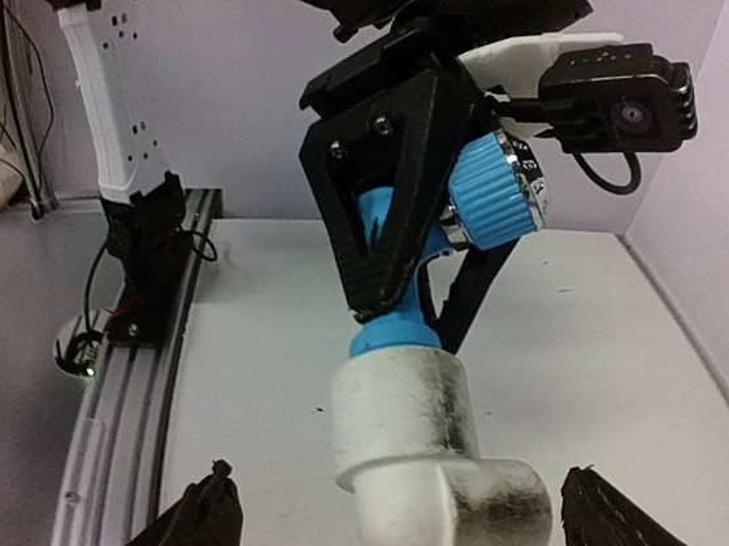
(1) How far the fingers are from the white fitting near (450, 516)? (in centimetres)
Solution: 1.3 centimetres
